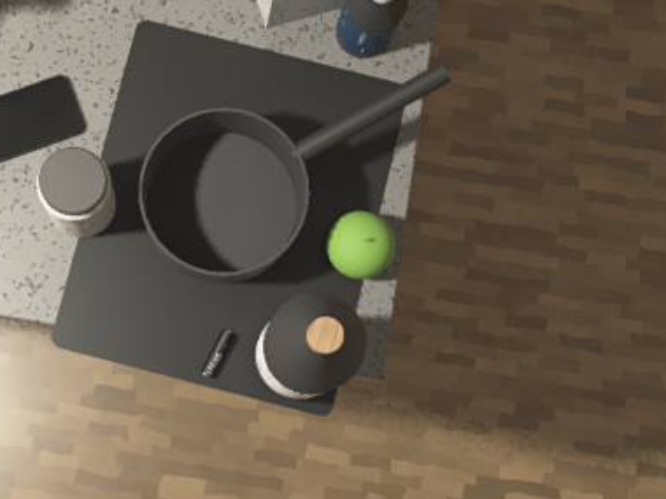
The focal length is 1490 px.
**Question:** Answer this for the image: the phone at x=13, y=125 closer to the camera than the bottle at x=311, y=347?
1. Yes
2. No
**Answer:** 2

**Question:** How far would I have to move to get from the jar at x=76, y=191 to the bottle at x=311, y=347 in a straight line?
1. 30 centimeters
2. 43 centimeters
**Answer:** 1

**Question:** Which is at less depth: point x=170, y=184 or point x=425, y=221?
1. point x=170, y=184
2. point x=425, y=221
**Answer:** 1

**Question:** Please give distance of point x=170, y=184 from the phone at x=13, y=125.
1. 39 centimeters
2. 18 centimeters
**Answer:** 2

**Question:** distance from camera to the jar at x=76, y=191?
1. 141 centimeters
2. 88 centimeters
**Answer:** 1

